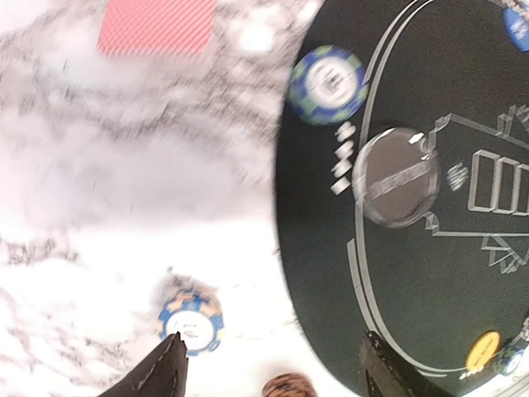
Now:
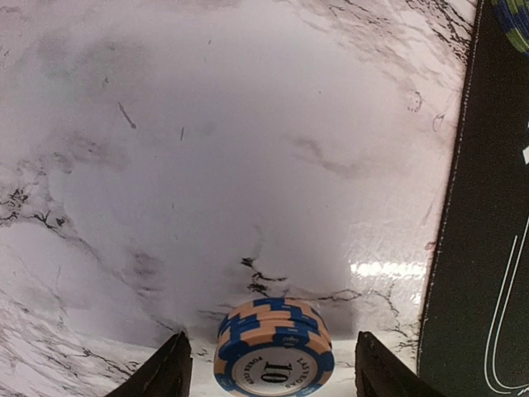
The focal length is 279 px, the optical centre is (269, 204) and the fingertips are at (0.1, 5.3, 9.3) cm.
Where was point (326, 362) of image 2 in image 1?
[219, 323]
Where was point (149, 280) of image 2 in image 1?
[124, 285]
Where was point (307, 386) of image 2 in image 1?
[211, 342]
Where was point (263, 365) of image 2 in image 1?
[182, 324]
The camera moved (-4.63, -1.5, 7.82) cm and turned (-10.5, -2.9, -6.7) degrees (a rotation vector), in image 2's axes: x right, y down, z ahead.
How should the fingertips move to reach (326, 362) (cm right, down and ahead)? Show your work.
In image 1: (219, 323)
Lens distortion: too large to triangulate
Depth ≈ 7.8 cm
Right of the camera ≈ 1.8 cm
Down from the camera ≈ 5.1 cm
Offset = (right, down, depth) - fingertips = (1.8, 5.1, 7.8) - (0.1, 5.3, 9.3) = (1.7, -0.2, -1.5) cm
Between the fingers? yes
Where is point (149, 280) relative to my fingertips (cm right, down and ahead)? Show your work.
In image 1: (124, 285)
Lens distortion: too large to triangulate
Depth ≈ 8.5 cm
Right of the camera ≈ -4.0 cm
Down from the camera ≈ 2.5 cm
Offset = (right, down, depth) - fingertips = (-4.0, 2.5, 8.5) - (0.1, 5.3, 9.3) = (-4.1, -2.8, -0.8) cm
Between the fingers? no
